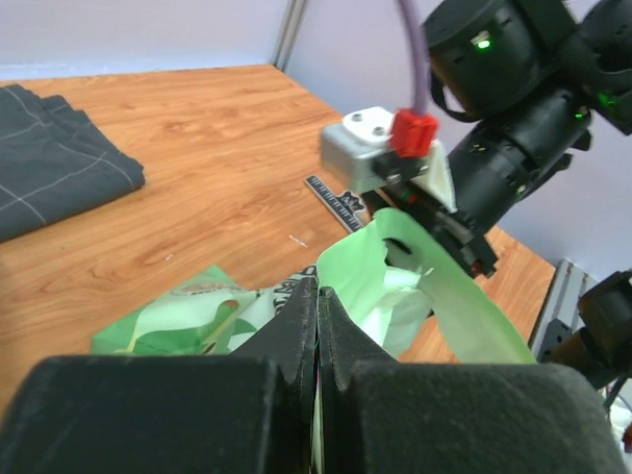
distance camera to the surface at [264, 257] (metres):
0.46
the surface at [69, 95] depth (metres):
0.55
the surface at [603, 32] camera depth (metres):
0.23
nearest to cam (the surface at [392, 126]|the surface at [310, 167]):
surface at [392, 126]
camera range to the surface at [97, 104] (metres):
0.56
camera range to the surface at [304, 81] (metres):
0.93
